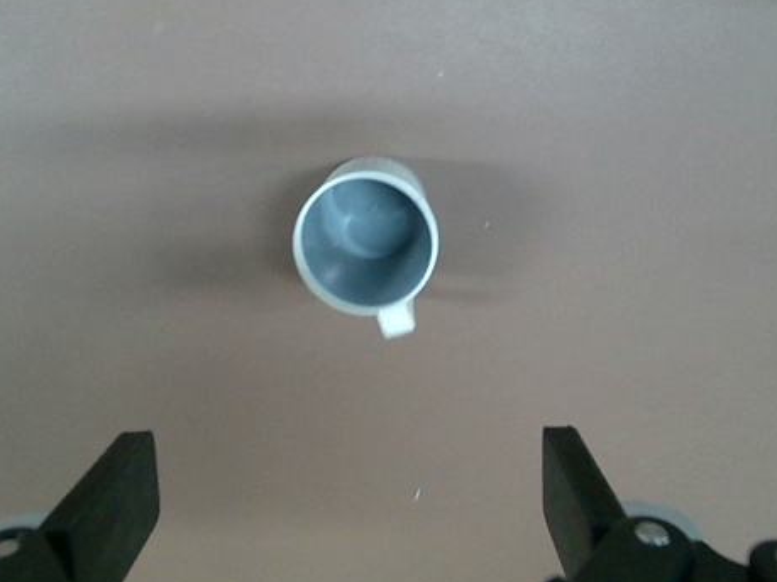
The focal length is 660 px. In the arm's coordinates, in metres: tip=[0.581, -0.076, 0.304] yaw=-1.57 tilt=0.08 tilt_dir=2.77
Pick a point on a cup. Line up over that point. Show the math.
Cup: pixel (366, 236)
Going straight down, the gripper lands at: (388, 201)
Error right in the image ≈ -0.016 m
Error up in the image ≈ -0.025 m
Image right, in the arm's axes = (cos(yaw), sin(yaw)) = (cos(-1.57), sin(-1.57)) = (0.001, -1.000)
Image up, in the arm's axes = (-sin(yaw), cos(yaw)) = (1.000, 0.001)
Move = error right · image right + error up · image up = -0.016 · (0.001, -1.000) + (-0.025) · (1.000, 0.001) = (-0.025, 0.016) m
Goal = tip + move = (0.581, -0.076) + (-0.025, 0.016) = (0.556, -0.060) m
Distance to move = √((-0.025)² + 0.016²) = 0.030 m
Lined up before moving (within 0.02 m)? 0.030 ≥ 0.02, so no
